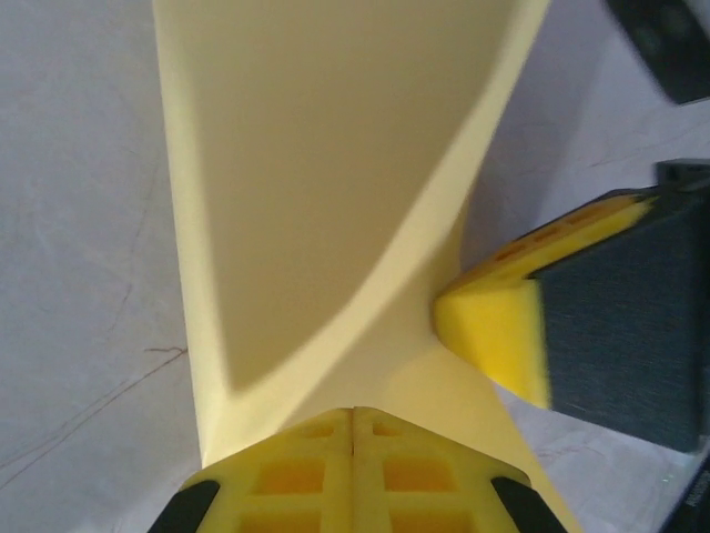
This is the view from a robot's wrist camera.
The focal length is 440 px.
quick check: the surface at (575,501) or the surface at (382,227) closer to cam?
surface at (382,227)
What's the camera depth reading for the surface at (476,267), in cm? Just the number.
14.4
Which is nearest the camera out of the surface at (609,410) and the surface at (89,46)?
surface at (89,46)
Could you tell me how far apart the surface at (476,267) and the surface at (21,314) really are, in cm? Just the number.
12.1
